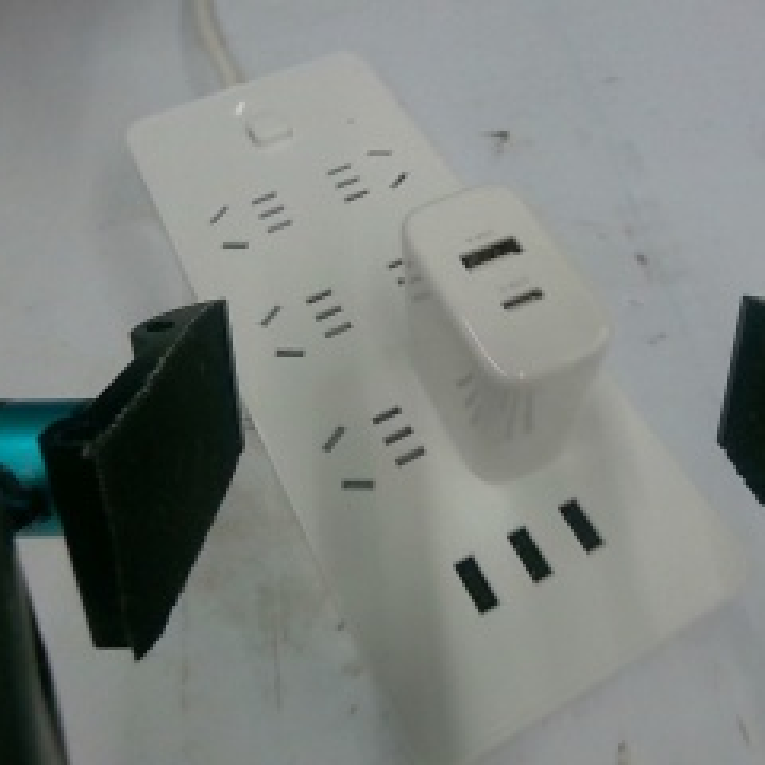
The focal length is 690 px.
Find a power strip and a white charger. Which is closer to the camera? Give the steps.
Power strip: at (517, 581), depth ≈ 15.4 cm
White charger: at (508, 326), depth ≈ 12.9 cm
Depths: 12.9 < 15.4
Closer to the camera: white charger
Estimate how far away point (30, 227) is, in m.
0.246
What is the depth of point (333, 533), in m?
0.160
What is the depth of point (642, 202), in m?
0.250
